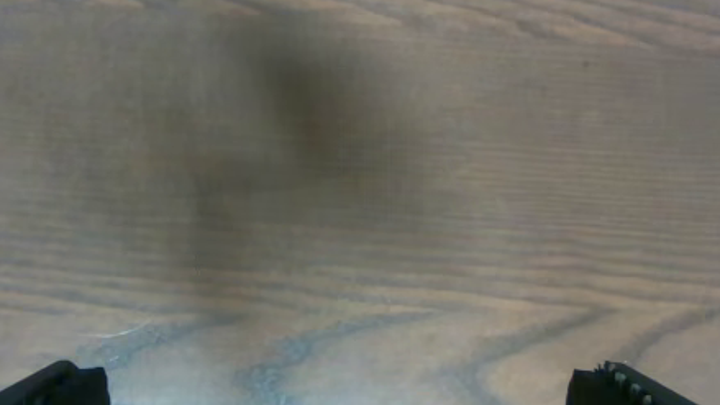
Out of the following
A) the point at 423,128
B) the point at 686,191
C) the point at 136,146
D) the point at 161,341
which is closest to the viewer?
the point at 161,341

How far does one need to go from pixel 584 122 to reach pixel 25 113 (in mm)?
336

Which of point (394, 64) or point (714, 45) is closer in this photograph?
point (394, 64)

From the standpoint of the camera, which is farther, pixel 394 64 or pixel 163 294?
pixel 394 64

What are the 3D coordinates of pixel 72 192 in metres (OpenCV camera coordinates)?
(-0.154, -0.005, 0.279)

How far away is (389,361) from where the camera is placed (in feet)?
0.953

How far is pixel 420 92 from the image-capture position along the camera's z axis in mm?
333

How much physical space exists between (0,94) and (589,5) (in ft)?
1.236

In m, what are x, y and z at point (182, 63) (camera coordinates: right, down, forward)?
(-0.104, -0.082, 0.309)

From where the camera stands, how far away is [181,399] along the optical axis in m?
0.266

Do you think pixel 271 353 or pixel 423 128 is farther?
pixel 423 128

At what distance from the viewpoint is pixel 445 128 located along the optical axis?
0.331m

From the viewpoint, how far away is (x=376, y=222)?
0.308 meters

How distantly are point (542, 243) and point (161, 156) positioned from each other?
0.228m

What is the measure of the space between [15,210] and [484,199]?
26.1 cm

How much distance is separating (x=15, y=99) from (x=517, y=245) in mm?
297

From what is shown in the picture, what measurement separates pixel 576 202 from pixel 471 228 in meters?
0.073

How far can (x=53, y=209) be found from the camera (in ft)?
0.903

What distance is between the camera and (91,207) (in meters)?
0.279

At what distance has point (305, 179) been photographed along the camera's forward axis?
30.6cm

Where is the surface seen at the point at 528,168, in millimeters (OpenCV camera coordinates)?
(105, -21, 335)

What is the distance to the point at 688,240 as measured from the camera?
0.345 metres

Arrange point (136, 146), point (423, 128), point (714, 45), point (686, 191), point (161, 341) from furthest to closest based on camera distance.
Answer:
point (714, 45) > point (686, 191) > point (423, 128) > point (136, 146) > point (161, 341)
